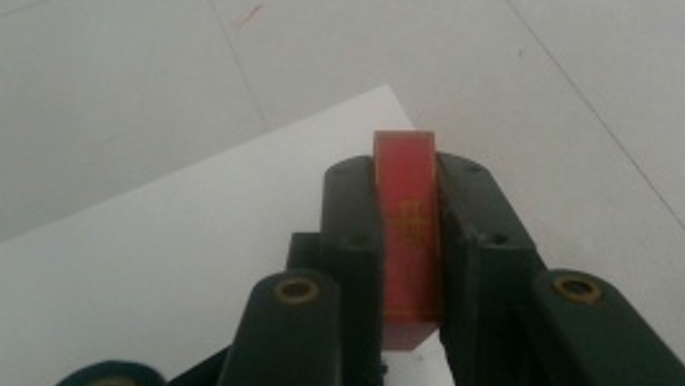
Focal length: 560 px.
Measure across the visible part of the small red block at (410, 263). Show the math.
Physical size: about 4.0 cm
Edge pixels: (403, 132), (416, 347)
Size in pixels = sqrt((416 - 403)^2 + (347 - 132)^2) = 215 px
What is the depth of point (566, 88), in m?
0.17
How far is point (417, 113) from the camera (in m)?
0.17
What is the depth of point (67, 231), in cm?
15.7
